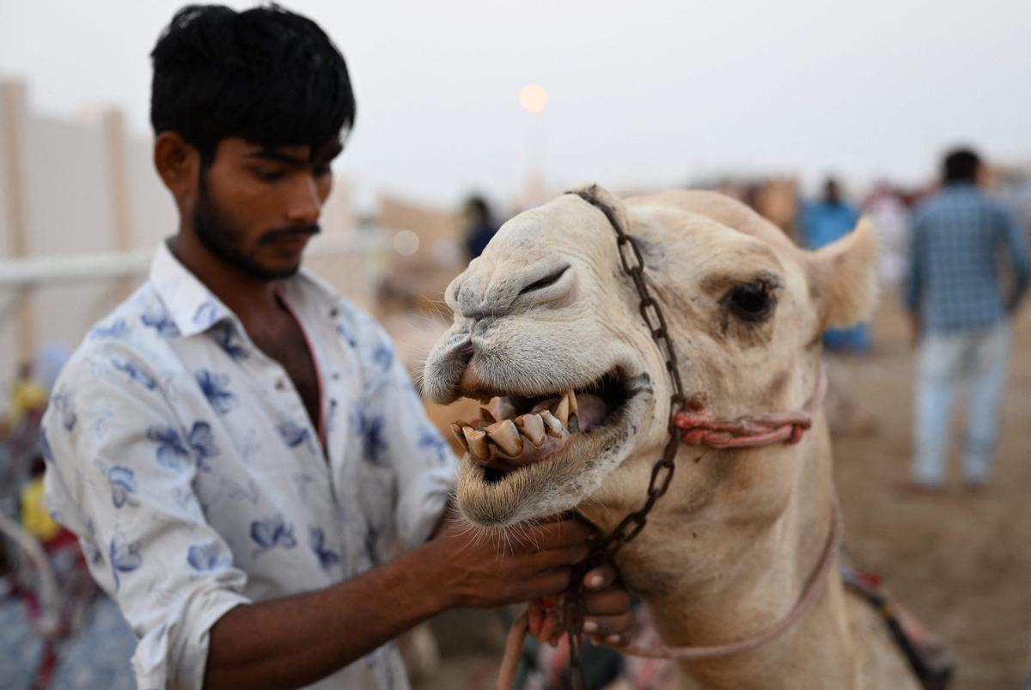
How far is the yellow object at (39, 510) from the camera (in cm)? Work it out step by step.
Opposite edges: (28, 481), (50, 540)
Real size ≈ 23.8 cm
Size in the image = √((50 − 28)² + (540 − 481)²) = 63 px
Focal length ≈ 850 px
Depth = focal length × real size / size in the image = 850 × 23.8 / 63 = 321.1 cm
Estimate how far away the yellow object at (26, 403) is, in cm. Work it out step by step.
Opposite edges: (29, 380), (29, 419)
Real size ≈ 16.9 cm
Size in the image = 419 − 380 = 39 px
Depth = focal length × real size / size in the image = 850 × 16.9 / 39 = 368.3 cm
